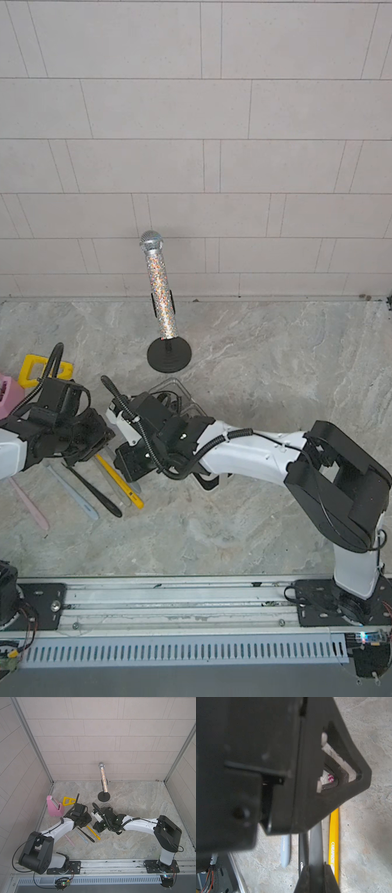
### Estimate depth: the point at (362,877). No need to be exact.
5 inches

### Estimate depth: the point at (280,854). No need to be exact.
8 inches

### Estimate depth: the point at (382,772). No need to be exact.
6 inches

### Estimate depth: the point at (295,839). No need to be exact.
8 inches

### Estimate depth: the point at (390,756). No need to be exact.
6 inches

### Estimate depth: the point at (380,732). No need to be exact.
6 inches

### how far is the point at (362,877) from the point at (382,772) in real life
No need to be exact.
5 inches

### What's the distance to the point at (259,878) from the camera position? No need to be exact.
9 inches

